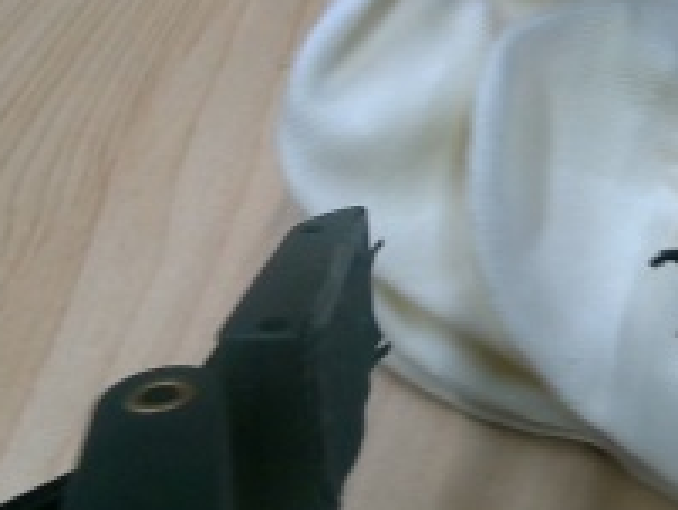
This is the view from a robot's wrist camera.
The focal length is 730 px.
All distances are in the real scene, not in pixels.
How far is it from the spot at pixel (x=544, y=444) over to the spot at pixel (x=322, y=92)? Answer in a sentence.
The straight-line distance between the spot at pixel (x=544, y=444) and the spot at pixel (x=322, y=92) is 7 cm.
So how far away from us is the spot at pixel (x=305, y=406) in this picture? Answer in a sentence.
From the lens, the spot at pixel (x=305, y=406) is about 8 cm away.
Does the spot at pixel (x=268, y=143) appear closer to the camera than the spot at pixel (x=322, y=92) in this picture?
no
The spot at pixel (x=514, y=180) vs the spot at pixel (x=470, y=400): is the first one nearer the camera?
yes
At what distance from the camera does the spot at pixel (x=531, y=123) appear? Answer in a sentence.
Relative to the camera, the spot at pixel (x=531, y=123) sits at a depth of 11 cm.
